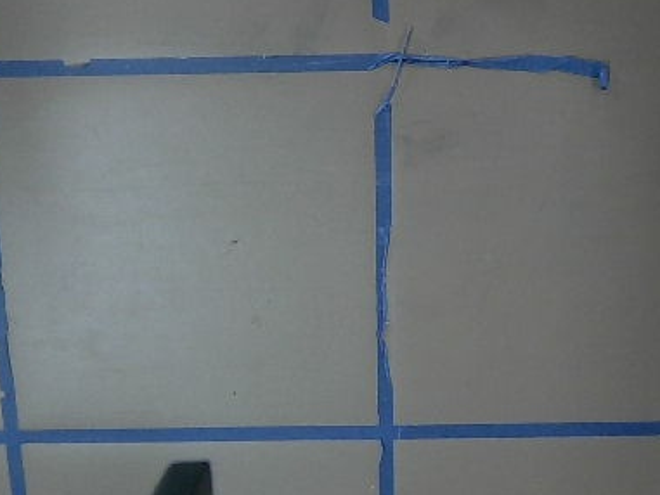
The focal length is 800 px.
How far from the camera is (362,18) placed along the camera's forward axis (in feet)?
1.527

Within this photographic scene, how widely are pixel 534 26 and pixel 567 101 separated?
1.93 inches

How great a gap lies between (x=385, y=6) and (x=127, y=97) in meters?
0.165

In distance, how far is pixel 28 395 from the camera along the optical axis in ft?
1.811

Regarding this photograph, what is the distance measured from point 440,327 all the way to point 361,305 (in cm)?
5.3

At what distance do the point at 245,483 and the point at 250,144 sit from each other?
0.751 ft

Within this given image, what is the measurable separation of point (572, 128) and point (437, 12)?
10.8 centimetres

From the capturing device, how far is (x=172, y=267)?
519 mm

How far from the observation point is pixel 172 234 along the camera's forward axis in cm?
51.2

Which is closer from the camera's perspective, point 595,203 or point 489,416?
point 595,203

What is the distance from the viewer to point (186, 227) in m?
0.510

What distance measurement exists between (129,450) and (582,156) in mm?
352

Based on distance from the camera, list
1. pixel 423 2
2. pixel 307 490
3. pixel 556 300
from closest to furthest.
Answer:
pixel 423 2 < pixel 556 300 < pixel 307 490

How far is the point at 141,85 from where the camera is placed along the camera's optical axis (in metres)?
0.488

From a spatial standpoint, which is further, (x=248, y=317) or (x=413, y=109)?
(x=248, y=317)

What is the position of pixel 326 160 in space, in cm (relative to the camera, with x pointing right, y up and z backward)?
(-0.2, 5.4, -49.1)

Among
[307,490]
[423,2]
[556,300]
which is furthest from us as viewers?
[307,490]

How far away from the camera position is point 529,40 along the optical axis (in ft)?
1.509

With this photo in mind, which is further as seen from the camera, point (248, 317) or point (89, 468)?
point (89, 468)

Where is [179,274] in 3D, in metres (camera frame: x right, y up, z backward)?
(-0.095, -0.016, -0.519)

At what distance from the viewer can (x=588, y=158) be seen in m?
0.476

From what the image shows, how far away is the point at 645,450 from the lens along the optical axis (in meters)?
0.525

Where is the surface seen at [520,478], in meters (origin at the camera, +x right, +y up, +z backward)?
(0.127, -0.153, -0.538)
